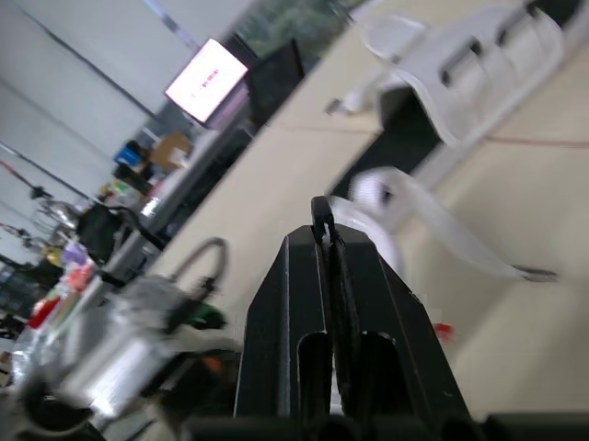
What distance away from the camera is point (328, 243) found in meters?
0.086

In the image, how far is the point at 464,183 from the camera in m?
0.269

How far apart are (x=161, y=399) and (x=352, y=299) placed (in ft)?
0.582

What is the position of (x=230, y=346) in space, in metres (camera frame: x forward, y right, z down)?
(0.215, -0.039, 0.075)

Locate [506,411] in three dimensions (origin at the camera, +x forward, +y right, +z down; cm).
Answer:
(16.1, 9.6, 8.6)

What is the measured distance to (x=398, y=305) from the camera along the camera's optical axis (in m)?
0.067

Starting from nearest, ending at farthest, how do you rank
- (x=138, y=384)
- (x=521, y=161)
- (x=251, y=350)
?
(x=251, y=350) → (x=138, y=384) → (x=521, y=161)

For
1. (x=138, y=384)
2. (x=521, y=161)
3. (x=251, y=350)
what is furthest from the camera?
(x=521, y=161)

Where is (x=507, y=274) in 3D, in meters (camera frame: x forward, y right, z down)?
(0.199, 0.118, 0.029)

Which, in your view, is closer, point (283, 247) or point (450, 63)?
point (283, 247)

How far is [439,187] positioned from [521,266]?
0.093 metres

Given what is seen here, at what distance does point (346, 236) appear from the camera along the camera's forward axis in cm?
8.3

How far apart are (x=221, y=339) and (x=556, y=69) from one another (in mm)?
291

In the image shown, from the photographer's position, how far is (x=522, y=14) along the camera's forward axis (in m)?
0.265

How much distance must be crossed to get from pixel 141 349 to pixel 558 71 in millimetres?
315

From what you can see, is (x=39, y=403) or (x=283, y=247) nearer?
(x=283, y=247)

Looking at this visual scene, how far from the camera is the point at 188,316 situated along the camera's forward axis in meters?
0.180

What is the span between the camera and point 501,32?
263 millimetres

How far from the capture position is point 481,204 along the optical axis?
0.248 m

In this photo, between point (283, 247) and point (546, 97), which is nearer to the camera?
point (283, 247)

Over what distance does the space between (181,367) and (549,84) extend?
12.09 inches

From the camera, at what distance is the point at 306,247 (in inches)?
3.10

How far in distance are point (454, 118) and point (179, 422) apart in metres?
0.264
